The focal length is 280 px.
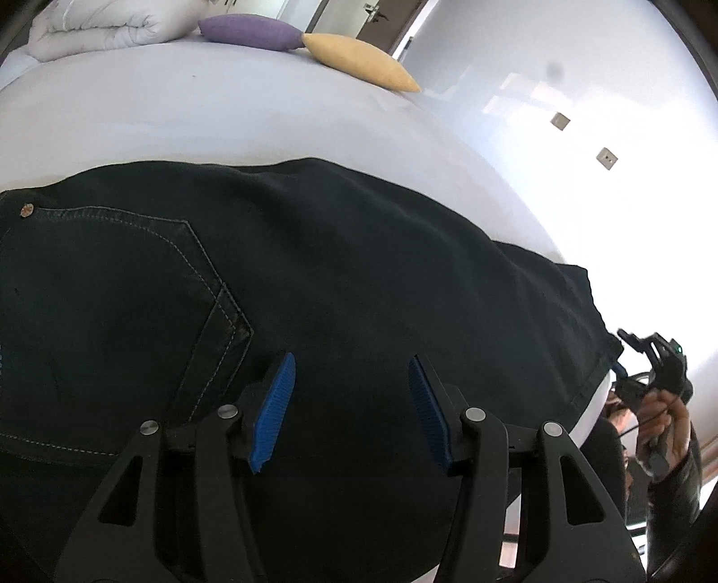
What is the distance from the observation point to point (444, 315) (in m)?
0.170

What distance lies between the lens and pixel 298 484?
96mm

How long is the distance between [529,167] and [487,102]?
2.278ft

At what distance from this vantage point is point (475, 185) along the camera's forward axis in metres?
0.412

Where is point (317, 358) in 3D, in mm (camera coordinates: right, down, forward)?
(-18, 31, 127)

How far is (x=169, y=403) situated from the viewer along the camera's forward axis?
0.299ft

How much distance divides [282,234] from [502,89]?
2.091 m

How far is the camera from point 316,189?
180mm

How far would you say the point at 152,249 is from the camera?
0.119 meters

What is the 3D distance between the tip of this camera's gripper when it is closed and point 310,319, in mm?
30

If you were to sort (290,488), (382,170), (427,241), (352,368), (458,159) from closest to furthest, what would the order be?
(290,488) < (352,368) < (427,241) < (382,170) < (458,159)

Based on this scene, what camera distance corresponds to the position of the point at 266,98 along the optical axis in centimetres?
31.8

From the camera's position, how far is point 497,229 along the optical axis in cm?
33.3

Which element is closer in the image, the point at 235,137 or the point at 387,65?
the point at 235,137

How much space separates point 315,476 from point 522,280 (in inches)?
9.17

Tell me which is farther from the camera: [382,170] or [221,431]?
[382,170]

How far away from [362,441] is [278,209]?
0.452 feet

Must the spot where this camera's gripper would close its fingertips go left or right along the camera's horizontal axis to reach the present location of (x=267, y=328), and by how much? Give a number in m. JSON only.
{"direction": "left", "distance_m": 0.040}

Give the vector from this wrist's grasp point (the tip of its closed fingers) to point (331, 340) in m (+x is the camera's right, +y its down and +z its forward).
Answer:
(-0.011, -0.011, 0.003)

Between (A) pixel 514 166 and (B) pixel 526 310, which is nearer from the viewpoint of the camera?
(B) pixel 526 310

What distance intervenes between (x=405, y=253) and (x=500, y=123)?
73.15 inches

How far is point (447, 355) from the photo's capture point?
0.511 feet

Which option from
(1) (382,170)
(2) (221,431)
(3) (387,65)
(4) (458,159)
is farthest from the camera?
(3) (387,65)

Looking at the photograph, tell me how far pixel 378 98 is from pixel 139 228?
0.650 metres

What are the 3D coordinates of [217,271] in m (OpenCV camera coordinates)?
(-0.069, -0.010, 0.128)

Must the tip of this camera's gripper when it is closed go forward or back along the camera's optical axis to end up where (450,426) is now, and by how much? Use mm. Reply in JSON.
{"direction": "back", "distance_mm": 60}

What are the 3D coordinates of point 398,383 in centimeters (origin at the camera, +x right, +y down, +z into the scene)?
(2.3, 4.7, 13.5)
